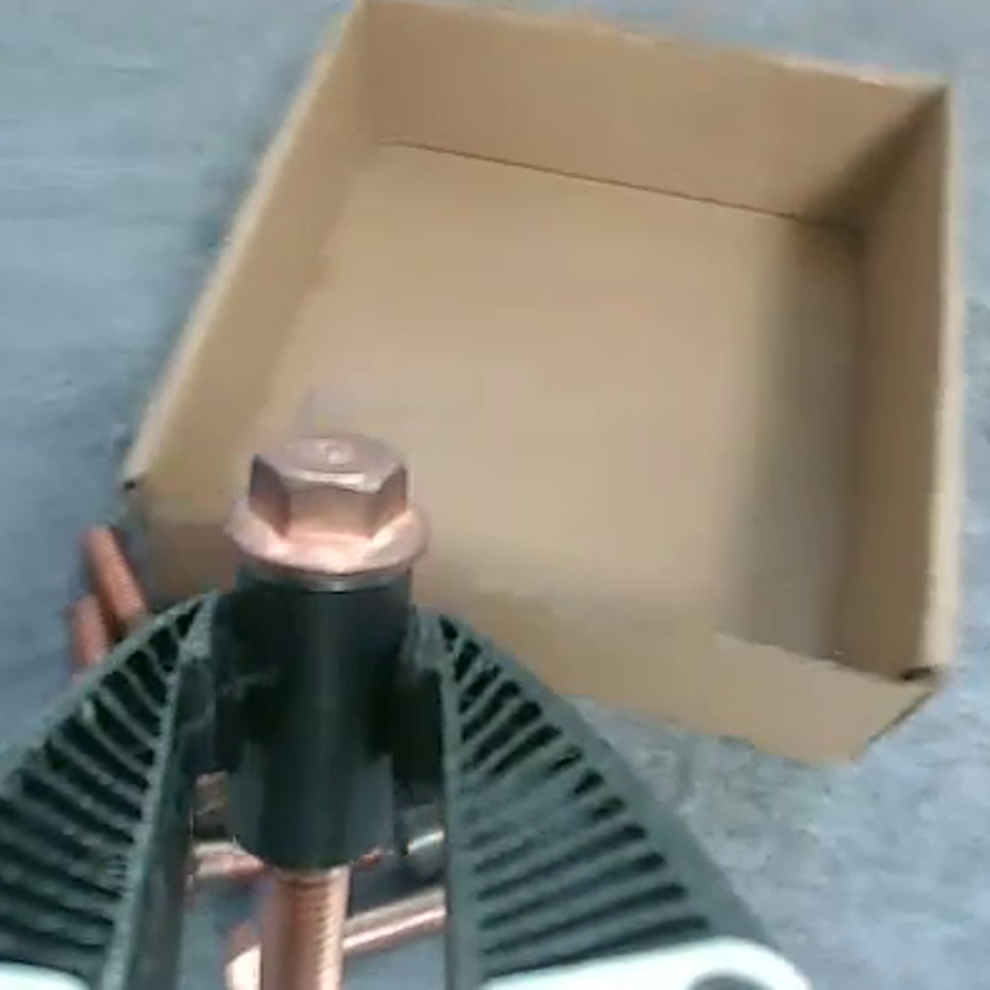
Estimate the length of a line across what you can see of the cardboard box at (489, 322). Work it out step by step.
True size ≈ 15.2 cm
Opposite edges: (221, 254), (959, 443)
Apparent size = √((959 - 221)² + (443 - 254)²) = 762 px
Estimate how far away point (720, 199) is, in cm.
31.5
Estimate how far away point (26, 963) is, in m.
0.077
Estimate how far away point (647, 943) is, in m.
0.080
